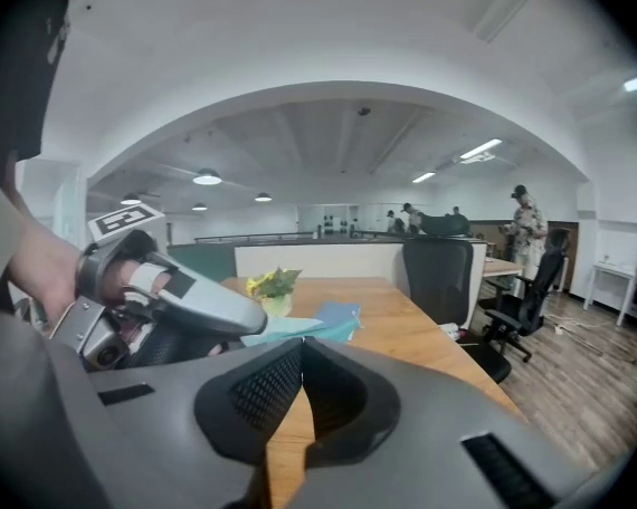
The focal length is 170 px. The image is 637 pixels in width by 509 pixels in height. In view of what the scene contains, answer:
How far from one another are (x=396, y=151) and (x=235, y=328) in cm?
510.9

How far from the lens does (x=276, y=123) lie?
2666 mm

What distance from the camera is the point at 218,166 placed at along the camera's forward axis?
12.180 feet

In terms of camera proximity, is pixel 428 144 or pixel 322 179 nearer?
pixel 428 144

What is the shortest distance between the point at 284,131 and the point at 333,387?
393.3cm

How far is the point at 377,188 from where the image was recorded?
513.9 cm

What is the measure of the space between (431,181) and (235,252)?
6.283m

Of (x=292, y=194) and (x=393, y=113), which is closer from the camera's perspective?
(x=393, y=113)

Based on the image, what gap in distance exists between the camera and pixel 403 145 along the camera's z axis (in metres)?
3.573

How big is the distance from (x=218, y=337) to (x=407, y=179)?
6.355 m

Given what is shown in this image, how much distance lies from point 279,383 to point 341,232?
5442 mm

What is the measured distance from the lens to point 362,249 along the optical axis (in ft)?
3.257

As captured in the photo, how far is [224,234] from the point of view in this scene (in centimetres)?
509.9

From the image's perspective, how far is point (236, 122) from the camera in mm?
2403

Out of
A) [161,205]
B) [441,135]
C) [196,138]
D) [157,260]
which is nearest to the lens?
[157,260]

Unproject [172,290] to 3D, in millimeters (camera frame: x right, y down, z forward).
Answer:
(-96, 25, 88)

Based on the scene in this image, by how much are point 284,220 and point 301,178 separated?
4.760 feet

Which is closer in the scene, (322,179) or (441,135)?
(441,135)

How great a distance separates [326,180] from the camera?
5.052 m

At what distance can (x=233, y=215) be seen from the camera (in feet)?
16.522

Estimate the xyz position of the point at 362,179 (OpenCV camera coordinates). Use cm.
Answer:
(143.0, -239.7, 507.5)

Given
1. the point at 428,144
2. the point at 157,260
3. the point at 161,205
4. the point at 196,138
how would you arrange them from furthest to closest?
the point at 161,205, the point at 428,144, the point at 196,138, the point at 157,260

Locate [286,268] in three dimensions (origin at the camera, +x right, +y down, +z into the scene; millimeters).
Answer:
(-195, 86, 1020)
